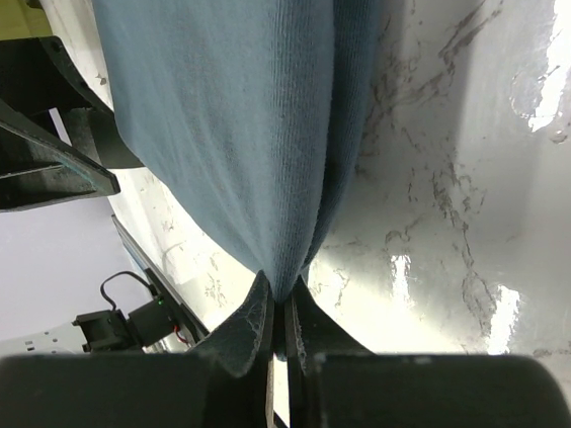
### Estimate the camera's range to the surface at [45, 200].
25.9 cm

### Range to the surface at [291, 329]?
9.0 cm

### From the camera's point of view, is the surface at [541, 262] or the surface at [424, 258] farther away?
the surface at [424, 258]

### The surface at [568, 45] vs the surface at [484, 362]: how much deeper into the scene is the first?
3.8 cm

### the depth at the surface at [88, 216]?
82.4 cm

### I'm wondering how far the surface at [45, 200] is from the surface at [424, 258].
24.4 cm

